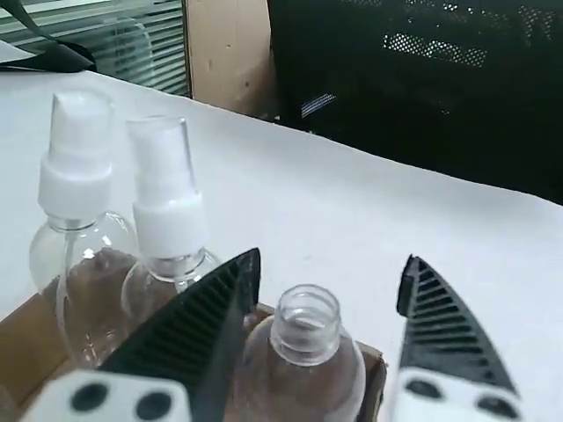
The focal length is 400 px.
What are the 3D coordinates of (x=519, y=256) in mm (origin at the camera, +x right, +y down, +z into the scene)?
(194, 38, 337)

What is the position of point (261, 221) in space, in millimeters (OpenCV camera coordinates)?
(-25, 9, 350)

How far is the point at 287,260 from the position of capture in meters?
0.312

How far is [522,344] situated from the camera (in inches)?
10.30

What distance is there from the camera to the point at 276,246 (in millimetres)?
324

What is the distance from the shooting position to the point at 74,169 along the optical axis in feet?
0.430

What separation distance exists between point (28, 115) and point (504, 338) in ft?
1.774

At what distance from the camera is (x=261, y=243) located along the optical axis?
0.327 m

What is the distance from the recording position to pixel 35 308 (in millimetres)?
192

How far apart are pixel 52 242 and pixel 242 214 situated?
21.4 cm

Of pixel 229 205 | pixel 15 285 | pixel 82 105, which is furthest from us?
pixel 229 205

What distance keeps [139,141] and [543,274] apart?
1.071 feet

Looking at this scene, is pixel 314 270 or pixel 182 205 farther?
pixel 314 270

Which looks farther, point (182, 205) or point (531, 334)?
point (531, 334)

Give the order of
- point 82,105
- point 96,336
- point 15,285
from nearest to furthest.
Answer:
point 82,105, point 96,336, point 15,285

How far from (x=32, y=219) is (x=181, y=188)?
26.0cm

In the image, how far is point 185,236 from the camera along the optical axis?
13.8 cm

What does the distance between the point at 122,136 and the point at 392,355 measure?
0.372m

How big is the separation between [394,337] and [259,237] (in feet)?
0.439

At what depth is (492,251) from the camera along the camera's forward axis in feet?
1.115

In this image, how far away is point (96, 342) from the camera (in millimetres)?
183

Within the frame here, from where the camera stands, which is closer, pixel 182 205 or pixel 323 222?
pixel 182 205

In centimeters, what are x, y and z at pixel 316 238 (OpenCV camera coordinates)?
(2.2, 2.3, 33.7)
